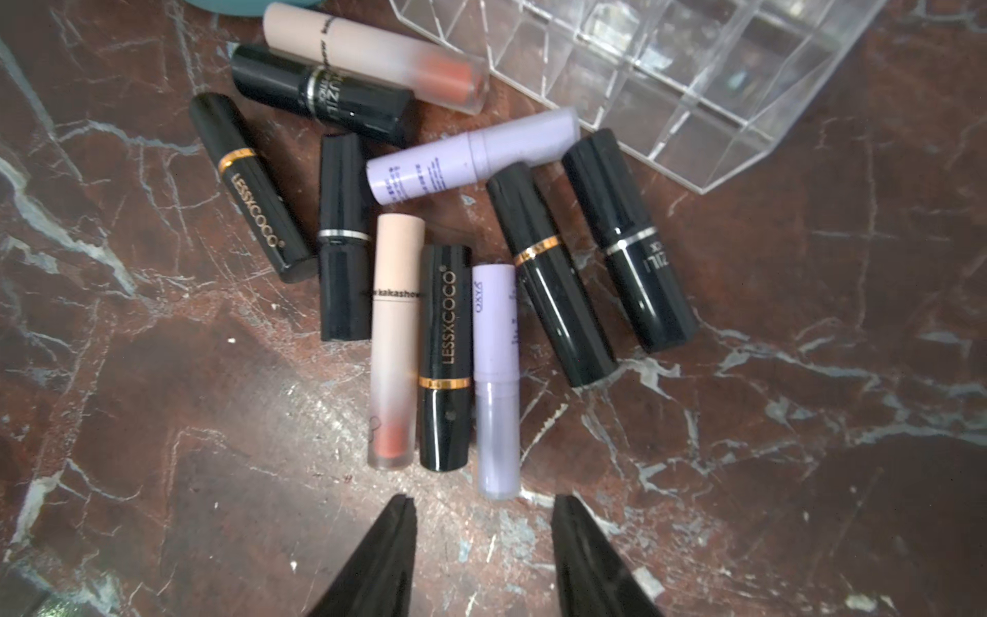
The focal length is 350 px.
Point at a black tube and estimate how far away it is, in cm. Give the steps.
Position in the image: (445, 358)
Edges: (420, 357), (472, 359)
Size in pixels = √((472 − 420)² + (359 − 357)²) = 52 px
True size ≈ 2.0 cm
Distance from the camera = focal length × true size ÷ size in pixels = 350 × 2.0 ÷ 52 = 13.5 cm
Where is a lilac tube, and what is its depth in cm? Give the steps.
Position in the image: (496, 384)
Edges: (474, 382), (519, 381)
Size in pixels = √((519 − 474)² + (382 − 381)²) = 45 px
True size ≈ 1.7 cm
Distance from the camera = focal length × true size ÷ size in pixels = 350 × 1.7 ÷ 45 = 13.2 cm
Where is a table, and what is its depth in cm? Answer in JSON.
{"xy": [801, 374], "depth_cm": 13.0}
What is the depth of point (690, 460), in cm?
13.4
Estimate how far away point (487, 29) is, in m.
0.142
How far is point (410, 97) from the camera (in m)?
0.133
